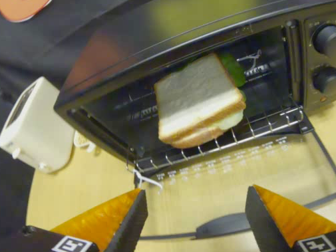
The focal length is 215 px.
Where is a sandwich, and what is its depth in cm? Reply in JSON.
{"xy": [199, 102], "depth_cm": 24.4}
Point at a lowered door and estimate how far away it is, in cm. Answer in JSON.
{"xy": [259, 175], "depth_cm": 27.0}
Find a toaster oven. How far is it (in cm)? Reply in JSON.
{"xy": [205, 58], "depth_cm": 29.3}
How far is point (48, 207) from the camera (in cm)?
34.4
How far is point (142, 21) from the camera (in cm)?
26.5
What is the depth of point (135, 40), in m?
0.220
